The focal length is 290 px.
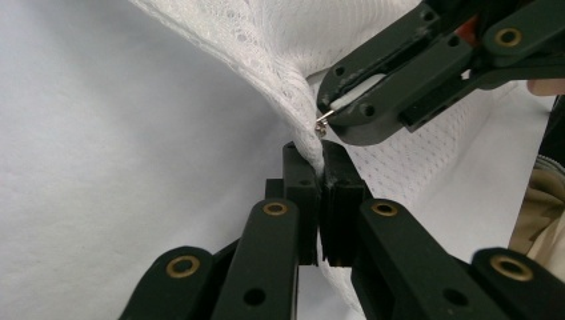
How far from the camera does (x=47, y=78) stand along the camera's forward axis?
3.89 inches

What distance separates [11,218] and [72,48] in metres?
0.06

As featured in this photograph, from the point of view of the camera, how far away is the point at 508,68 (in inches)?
2.82

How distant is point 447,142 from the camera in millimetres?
187

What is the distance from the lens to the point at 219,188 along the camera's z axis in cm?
11.7

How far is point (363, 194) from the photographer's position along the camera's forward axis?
76 millimetres

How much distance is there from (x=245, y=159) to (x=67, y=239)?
0.07m

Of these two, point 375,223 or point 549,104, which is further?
point 549,104

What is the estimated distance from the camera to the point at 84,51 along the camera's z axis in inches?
4.17

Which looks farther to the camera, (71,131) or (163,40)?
(163,40)

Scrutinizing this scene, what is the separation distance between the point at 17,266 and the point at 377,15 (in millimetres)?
191

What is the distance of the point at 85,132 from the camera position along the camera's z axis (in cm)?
10.0

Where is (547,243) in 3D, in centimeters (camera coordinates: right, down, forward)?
(25.2, 7.9, 27.4)

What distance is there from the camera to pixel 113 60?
110mm

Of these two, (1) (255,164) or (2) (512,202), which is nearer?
(1) (255,164)

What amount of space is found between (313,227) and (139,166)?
0.07 meters

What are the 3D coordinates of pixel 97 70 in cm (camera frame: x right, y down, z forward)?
(-6.9, -3.4, 10.7)
